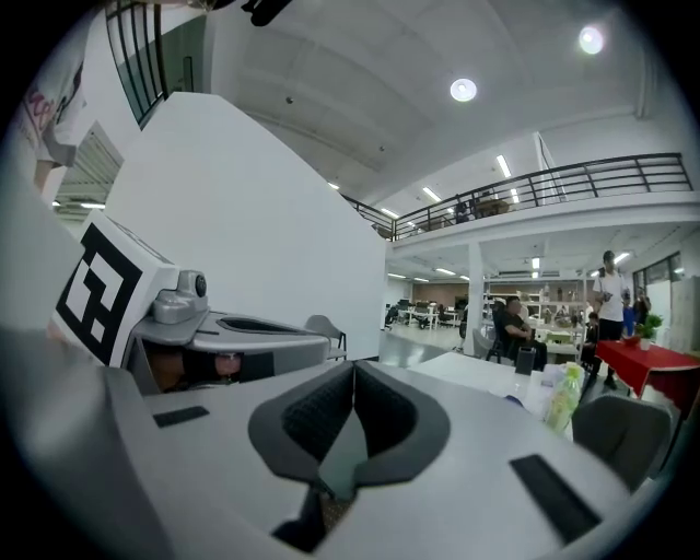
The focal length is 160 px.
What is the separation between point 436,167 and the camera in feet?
12.740

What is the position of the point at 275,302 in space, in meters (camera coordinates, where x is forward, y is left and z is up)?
(1.734, 0.881, -0.252)

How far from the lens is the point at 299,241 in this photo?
1.897m

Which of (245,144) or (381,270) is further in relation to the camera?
(381,270)

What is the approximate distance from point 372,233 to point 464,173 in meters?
4.210

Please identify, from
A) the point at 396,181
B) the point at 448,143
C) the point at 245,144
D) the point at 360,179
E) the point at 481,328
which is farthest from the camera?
the point at 360,179

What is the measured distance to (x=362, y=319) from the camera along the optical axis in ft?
7.942

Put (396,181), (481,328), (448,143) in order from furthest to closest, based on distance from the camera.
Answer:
(396,181), (448,143), (481,328)

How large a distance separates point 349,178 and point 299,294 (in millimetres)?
5743

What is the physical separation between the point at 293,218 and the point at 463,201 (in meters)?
4.030

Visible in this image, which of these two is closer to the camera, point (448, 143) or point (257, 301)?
point (257, 301)

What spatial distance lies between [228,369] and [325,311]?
206.2 cm

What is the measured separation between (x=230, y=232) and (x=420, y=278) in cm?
609.4

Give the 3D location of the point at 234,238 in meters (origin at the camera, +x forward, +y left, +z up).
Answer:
(1.476, 1.241, 0.427)

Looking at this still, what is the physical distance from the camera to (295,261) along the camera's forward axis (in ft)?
6.160

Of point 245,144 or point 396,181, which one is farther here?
point 396,181

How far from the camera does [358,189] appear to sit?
21.002 ft

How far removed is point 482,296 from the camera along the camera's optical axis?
8.922 ft

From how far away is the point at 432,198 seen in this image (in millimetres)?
5596

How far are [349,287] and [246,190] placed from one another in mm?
1757

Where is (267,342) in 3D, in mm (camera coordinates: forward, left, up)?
(91, 53, -39)

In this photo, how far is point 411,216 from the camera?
4.732m

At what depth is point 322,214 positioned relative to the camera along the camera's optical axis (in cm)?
207.1
